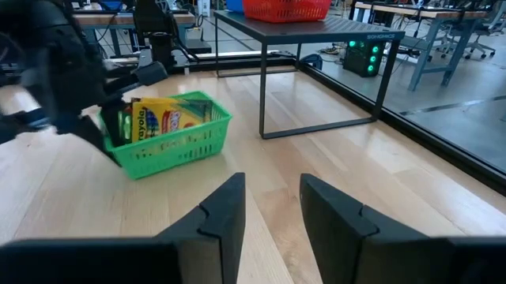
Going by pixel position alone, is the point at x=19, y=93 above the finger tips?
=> Yes.
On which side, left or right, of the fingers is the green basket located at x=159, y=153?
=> Left, I think.
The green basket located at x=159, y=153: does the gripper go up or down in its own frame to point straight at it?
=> Go down.
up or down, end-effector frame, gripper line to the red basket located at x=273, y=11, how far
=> It's 10.7 centimeters up.
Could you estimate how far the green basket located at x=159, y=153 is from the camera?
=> 31.1 centimeters from the camera.
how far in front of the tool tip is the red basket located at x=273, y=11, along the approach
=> 36.7 centimeters ahead.
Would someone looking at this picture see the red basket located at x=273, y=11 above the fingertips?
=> Yes.
